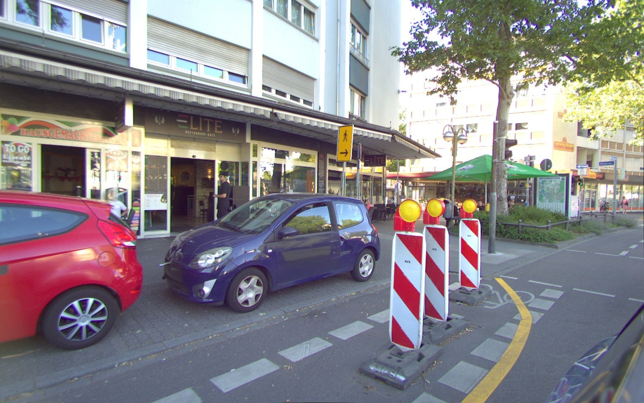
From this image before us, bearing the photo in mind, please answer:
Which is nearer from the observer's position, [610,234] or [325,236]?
[325,236]

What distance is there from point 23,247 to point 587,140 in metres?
40.7

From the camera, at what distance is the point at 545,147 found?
2903 cm

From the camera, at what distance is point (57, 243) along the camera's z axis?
121 inches

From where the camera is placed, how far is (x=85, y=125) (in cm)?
789

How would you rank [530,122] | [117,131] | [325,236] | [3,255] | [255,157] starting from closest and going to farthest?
[3,255] < [325,236] < [117,131] < [255,157] < [530,122]

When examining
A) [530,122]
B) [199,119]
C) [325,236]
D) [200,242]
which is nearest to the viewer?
[200,242]

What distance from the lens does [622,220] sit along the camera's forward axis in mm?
16138

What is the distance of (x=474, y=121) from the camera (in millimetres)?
32191

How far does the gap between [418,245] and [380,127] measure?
4.33 metres

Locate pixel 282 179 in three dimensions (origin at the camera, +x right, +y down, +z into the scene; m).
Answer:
(-2.07, -1.02, 19.76)

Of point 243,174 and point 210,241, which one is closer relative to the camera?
point 210,241

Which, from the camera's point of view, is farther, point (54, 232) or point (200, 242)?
point (200, 242)

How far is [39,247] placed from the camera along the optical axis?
9.73ft

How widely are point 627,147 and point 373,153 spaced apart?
3451 centimetres

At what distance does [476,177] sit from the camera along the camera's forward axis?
1789 centimetres

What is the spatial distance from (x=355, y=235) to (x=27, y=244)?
4.14m

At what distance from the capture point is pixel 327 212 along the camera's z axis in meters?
5.53

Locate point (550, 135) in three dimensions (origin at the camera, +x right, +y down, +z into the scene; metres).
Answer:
(20.13, -5.16, 28.82)

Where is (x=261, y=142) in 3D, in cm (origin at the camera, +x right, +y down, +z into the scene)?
(-189, -178, 1113)

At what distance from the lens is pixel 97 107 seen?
8.03 m

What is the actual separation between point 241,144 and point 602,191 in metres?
37.9

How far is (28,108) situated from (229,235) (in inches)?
247
